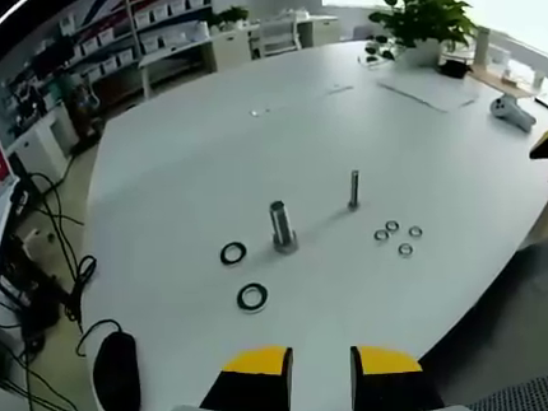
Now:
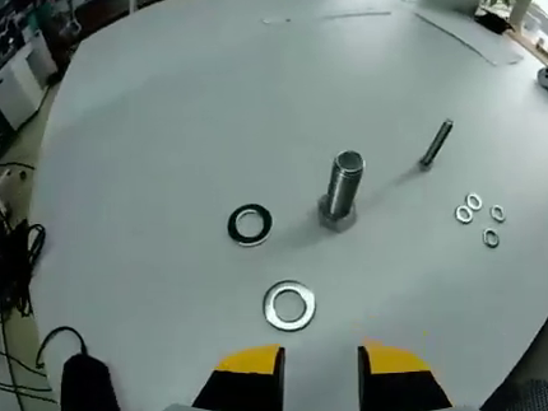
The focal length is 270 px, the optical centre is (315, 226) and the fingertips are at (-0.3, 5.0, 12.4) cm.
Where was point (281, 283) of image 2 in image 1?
[249, 286]
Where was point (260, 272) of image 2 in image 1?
[237, 281]
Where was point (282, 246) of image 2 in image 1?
[251, 264]
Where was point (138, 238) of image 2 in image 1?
[161, 266]
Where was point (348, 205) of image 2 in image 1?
[287, 236]
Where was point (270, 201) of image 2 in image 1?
[245, 238]
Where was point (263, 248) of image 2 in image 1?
[239, 266]
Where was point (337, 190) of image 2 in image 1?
[277, 226]
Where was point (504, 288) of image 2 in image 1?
[418, 285]
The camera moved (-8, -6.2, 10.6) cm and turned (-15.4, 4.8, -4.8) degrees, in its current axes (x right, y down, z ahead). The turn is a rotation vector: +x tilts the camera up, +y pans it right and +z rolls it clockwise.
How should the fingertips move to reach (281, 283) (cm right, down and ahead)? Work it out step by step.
Match in image 1: (249, 286)
Lens distortion: small
Without the rotation = (249, 286) rotated by (15.4, -4.8, 4.8) degrees = (224, 206)
Parallax in y = 206 - 283 = -77 px
Pixels from centre = 206 - 226 = -20 px
Depth = (focal length × move down - pixels from centre × move ahead) / parallax = (270 × (-6.2) - (-20) × 10.6) / (-77) = (-1674 - (-212)) / (-77) = -1462 / (-77) = 19.0 cm
Right of the camera = (x - centre x) × depth / focal length = (281 - 315) × 19.0 / 270 = -2.4 cm
Down from the camera = (y - centre y) × depth / focal length = (283 - 226) × 19.0 / 270 = 4.0 cm
From the fingertips = (right, down, depth) - fingertips = (-2.4, 4.0, 19.0) - (-0.3, 5.0, 12.4) = (-2.1, -1.0, 6.6) cm
Between the fingers? no
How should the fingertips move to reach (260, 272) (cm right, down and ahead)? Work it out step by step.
Match in image 1: (237, 281)
Lens distortion: small
Without the rotation = (237, 281) rotated by (15.4, -4.8, 4.8) degrees = (212, 200)
Parallax in y = 200 - 272 = -72 px
Pixels from centre = 200 - 226 = -26 px
Depth = (focal length × move down - pixels from centre × move ahead) / parallax = (270 × (-6.2) - (-26) × 10.6) / (-72) = (-1674 - (-275.6)) / (-72) = -1398.4 / (-72) = 19.4 cm
Right of the camera = (x - centre x) × depth / focal length = (260 - 315) × 19.4 / 270 = -4.0 cm
Down from the camera = (y - centre y) × depth / focal length = (272 - 226) × 19.4 / 270 = 3.3 cm
From the fingertips = (right, down, depth) - fingertips = (-4.0, 3.3, 19.4) - (-0.3, 5.0, 12.4) = (-3.7, -1.7, 7.0) cm
Between the fingers? no
